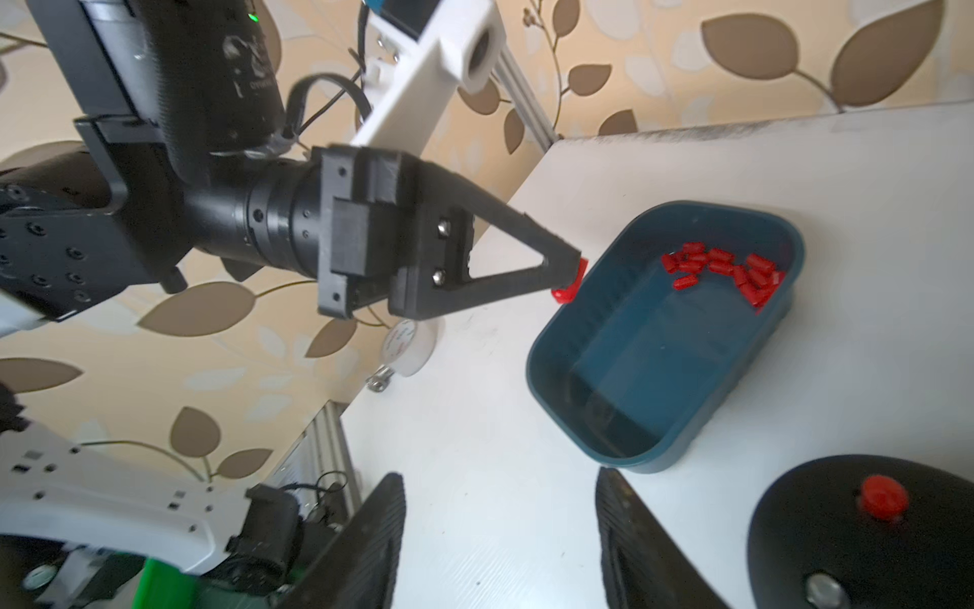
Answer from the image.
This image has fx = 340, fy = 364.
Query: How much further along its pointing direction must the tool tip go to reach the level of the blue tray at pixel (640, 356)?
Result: 236 millimetres
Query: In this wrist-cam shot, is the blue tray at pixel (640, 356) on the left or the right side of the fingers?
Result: Right
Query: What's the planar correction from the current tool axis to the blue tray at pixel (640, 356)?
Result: Right: 151 millimetres, down: 124 millimetres
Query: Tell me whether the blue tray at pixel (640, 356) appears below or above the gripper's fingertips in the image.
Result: Above
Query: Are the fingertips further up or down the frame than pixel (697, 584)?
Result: Up
